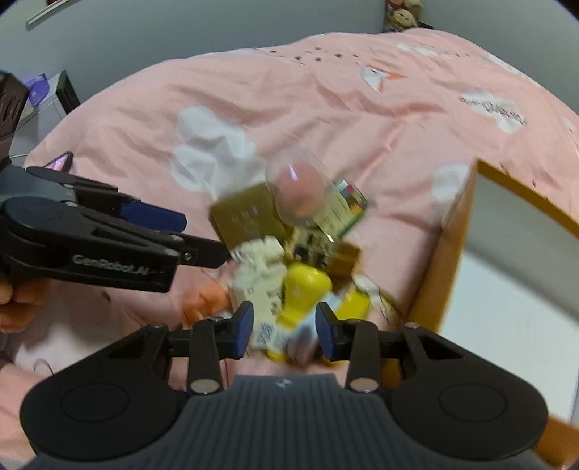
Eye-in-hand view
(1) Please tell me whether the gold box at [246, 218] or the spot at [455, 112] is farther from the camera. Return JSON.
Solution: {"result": "spot at [455, 112]"}
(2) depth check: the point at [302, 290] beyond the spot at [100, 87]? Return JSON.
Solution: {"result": false}
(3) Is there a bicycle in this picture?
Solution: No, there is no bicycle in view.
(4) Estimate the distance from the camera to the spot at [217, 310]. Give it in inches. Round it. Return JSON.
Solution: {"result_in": 10}
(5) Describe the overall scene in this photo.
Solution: A pile of small, colorful items sits on a pink patterned cloth, with an open box at the right. Black robotic gripper parts reach in from the left and the bottom.
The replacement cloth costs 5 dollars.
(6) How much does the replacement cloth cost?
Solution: 5 dollars
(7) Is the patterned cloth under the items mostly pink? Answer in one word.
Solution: Yes
